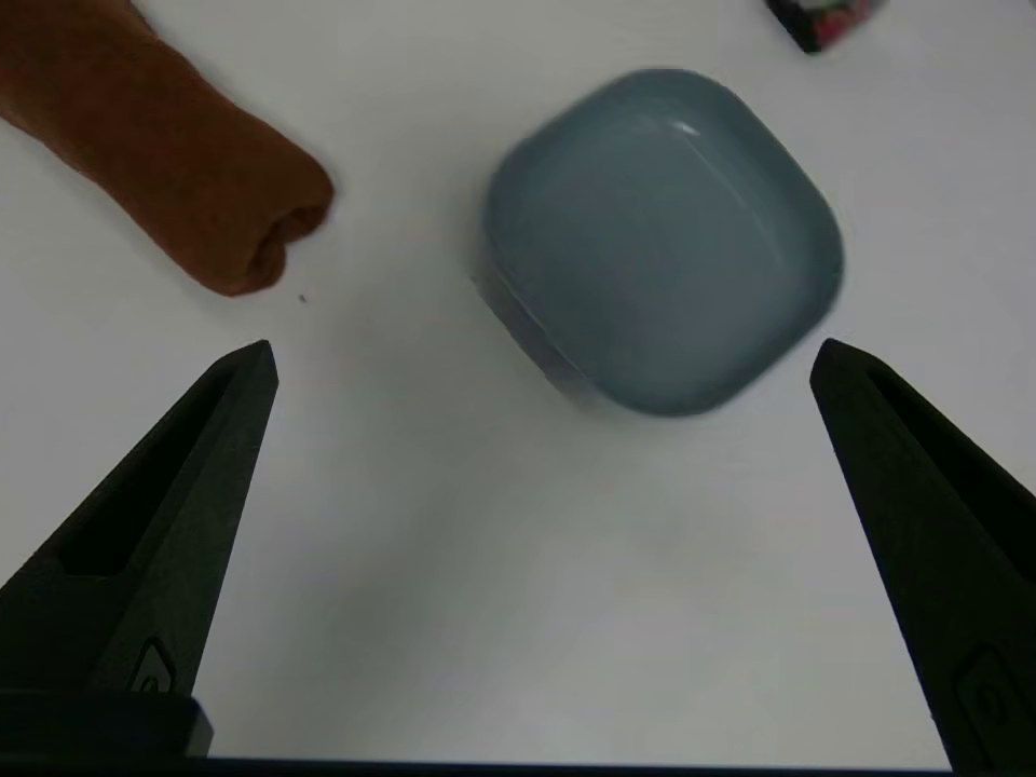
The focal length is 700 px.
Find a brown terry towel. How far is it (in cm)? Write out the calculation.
Location: (66, 63)
Edge pixels: (70, 165), (169, 46)
Size in the image = √((169 - 70)² + (165 - 46)²) = 155 px
True size ≈ 5.5 cm
Depth = focal length · true size / size in the image = 700 · 5.5 / 155 = 24.8 cm
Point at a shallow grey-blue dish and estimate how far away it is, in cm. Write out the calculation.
Location: (665, 233)
Edge pixels: (559, 117), (764, 370)
Size in the image = √((764 - 559)² + (370 - 117)²) = 326 px
True size ≈ 13.6 cm
Depth = focal length · true size / size in the image = 700 · 13.6 / 326 = 29.2 cm
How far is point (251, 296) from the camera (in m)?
0.284
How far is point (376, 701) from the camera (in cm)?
26.2
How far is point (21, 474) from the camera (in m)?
0.261
